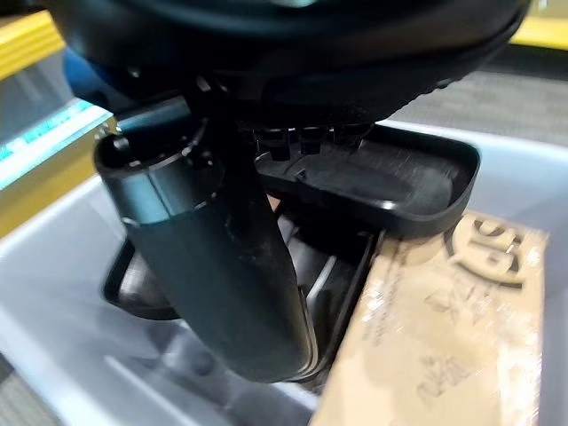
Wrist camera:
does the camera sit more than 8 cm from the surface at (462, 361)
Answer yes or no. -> Yes.
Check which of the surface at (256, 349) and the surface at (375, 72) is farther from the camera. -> The surface at (256, 349).
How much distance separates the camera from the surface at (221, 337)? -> 7.4 cm.
